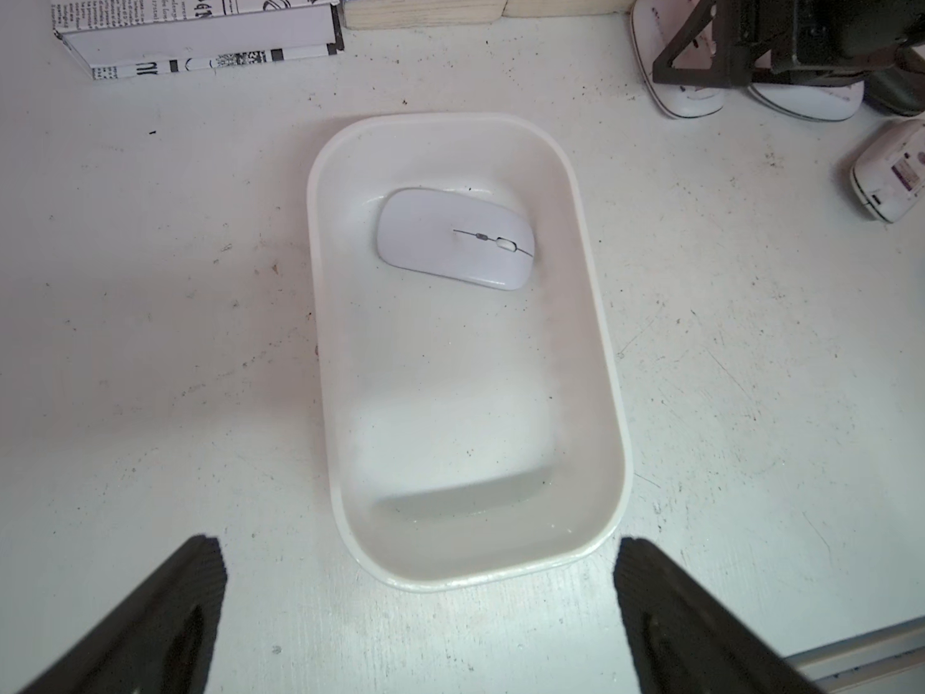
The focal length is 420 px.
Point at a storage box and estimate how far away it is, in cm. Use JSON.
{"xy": [453, 399], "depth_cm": 28.4}
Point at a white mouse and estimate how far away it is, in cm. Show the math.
Location: (457, 239)
Endpoints: (377, 219), (534, 252)
Apparent size = √((534 - 377)² + (252 - 219)²) = 160 px
Real size ≈ 11.1 cm
Depth = focal length × real size / apparent size = 420 × 11.1 / 160 = 29.1 cm
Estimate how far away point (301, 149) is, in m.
0.309
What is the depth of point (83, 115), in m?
0.295
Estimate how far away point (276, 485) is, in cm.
26.3
